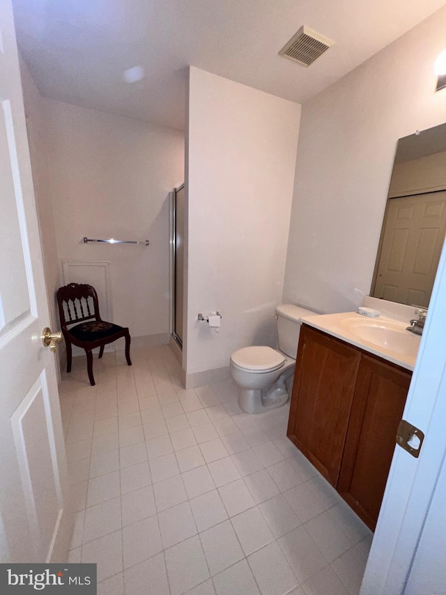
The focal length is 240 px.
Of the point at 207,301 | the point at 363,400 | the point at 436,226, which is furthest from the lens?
the point at 207,301

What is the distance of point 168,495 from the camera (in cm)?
125

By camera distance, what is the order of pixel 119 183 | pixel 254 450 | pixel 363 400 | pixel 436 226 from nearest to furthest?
pixel 363 400 → pixel 436 226 → pixel 254 450 → pixel 119 183

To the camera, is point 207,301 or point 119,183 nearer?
point 207,301

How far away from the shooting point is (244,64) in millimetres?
1605

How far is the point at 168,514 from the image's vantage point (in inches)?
46.0

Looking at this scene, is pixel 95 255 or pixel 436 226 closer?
pixel 436 226

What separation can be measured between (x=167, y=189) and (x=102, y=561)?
285 centimetres

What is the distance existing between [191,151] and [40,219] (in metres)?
1.20

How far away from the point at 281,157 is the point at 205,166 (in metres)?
0.73

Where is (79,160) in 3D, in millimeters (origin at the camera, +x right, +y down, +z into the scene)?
(-1369, -1306, 2285)

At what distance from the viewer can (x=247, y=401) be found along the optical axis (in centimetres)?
187

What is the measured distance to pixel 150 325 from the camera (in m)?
2.92

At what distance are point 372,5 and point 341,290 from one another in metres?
1.52

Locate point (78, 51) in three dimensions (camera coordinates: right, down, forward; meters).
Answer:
(-0.92, -1.56, 1.52)

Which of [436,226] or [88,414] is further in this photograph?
[88,414]

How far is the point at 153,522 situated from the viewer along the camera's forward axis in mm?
1130

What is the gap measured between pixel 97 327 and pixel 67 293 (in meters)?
0.43

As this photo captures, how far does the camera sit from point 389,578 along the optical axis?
2.00 ft

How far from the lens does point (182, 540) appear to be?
1.07 m

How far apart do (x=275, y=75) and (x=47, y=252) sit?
7.21 feet

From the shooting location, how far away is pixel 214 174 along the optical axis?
6.14 ft

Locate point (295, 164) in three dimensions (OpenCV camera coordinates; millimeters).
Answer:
(650, -1193, 2154)
